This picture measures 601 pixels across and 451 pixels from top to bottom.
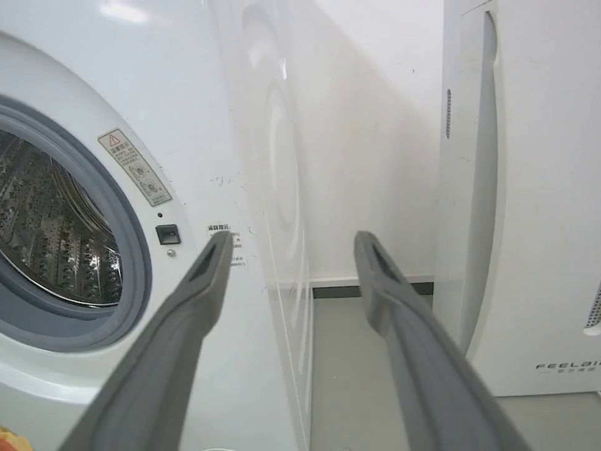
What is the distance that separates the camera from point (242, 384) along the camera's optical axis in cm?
38.2

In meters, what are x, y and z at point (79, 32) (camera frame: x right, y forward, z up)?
(-0.176, 0.231, 0.154)

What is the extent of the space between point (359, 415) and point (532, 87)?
2.028 ft

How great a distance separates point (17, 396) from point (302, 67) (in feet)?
2.640

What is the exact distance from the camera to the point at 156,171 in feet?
0.965

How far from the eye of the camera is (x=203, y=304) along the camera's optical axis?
3.22 inches

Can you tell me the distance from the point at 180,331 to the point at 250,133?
0.234 meters

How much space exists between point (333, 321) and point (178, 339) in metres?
0.833

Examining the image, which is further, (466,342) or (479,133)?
(466,342)

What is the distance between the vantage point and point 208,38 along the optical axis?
8.96 inches

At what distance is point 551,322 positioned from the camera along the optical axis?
504 millimetres

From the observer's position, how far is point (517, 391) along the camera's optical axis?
0.600 m

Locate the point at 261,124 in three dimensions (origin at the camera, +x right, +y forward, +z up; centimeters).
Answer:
(-4.5, 35.9, 11.9)

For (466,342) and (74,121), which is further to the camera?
(466,342)

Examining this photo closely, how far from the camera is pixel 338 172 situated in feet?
2.582

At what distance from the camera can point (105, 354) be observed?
0.411 m

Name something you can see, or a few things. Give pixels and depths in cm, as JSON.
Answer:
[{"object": "white FEELBIRD appliance", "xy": [565, 207], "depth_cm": 42.1}]
